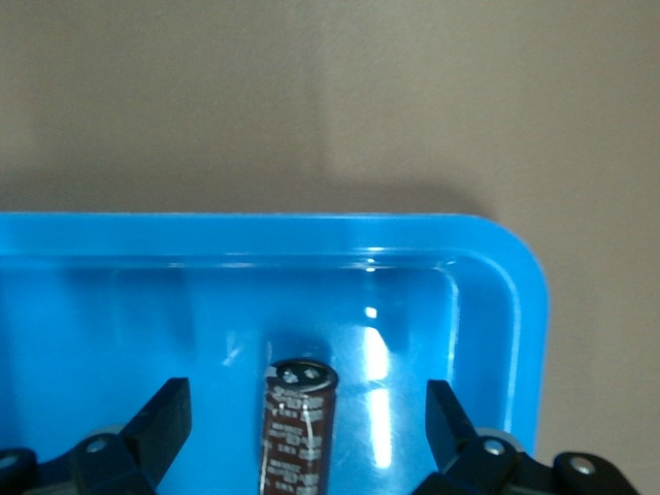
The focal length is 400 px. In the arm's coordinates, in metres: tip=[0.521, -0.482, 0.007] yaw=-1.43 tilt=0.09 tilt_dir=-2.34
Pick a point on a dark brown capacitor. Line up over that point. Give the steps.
Dark brown capacitor: at (299, 424)
Where the gripper would land: (308, 402)
Gap right in the image: about -0.003 m
Gap up in the image: about -0.001 m
Image right, in the arm's axes = (cos(yaw), sin(yaw)) = (cos(-1.43), sin(-1.43)) = (0.140, -0.990)
Image up, in the arm's axes = (-sin(yaw), cos(yaw)) = (0.990, 0.140)
Move = gap right * image right + gap up * image up = -0.003 * (0.140, -0.990) + (-0.001) * (0.990, 0.140) = (-0.001, 0.003) m
New position = tip + move = (0.521, -0.482) + (-0.001, 0.003) = (0.520, -0.479) m
Distance to move = sqrt((-0.001)^2 + 0.003^2) = 0.003 m
Lined up to begin with (within 0.02 m)? 0.003 < 0.02, so yes
